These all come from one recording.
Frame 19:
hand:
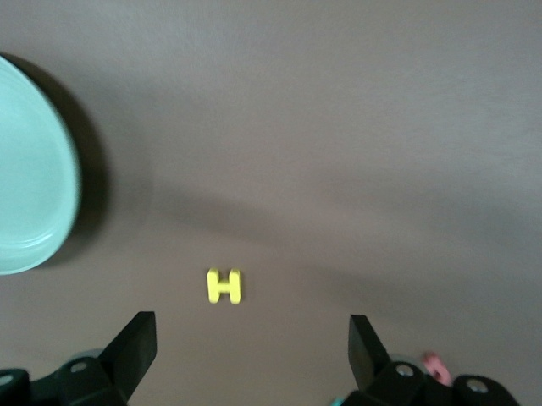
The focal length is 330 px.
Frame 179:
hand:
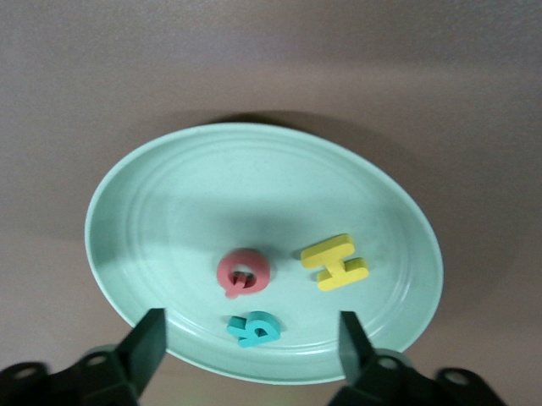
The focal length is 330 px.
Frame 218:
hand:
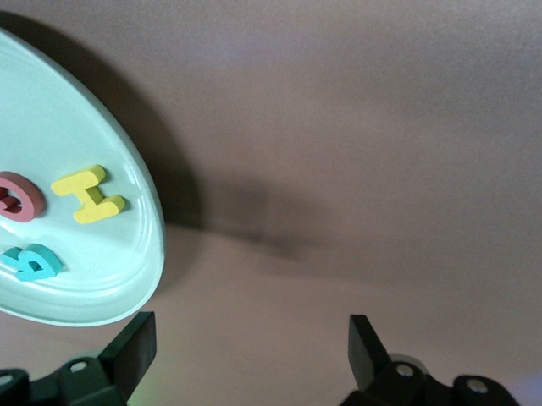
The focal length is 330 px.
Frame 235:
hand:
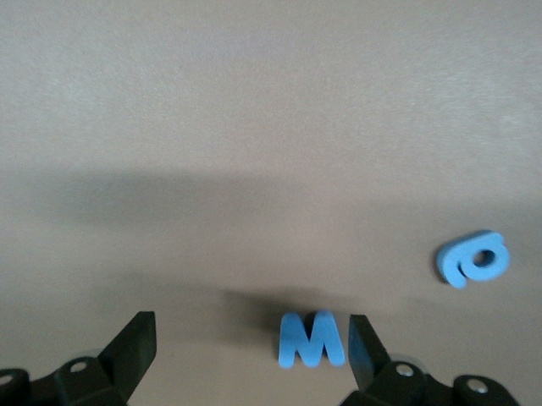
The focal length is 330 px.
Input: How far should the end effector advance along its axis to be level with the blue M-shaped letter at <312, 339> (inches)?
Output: Approx. 0.8 inches.
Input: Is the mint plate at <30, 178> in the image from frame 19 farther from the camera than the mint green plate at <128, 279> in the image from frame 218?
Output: Yes.
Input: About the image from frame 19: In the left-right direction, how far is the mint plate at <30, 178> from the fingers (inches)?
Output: 8.1 inches left.
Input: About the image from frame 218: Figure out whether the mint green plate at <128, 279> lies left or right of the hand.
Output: Left.
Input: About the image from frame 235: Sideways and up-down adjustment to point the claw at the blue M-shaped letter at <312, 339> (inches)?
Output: 1.3 inches right, 0.6 inches down.
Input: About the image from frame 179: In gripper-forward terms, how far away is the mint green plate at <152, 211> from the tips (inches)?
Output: Approx. 1.4 inches.
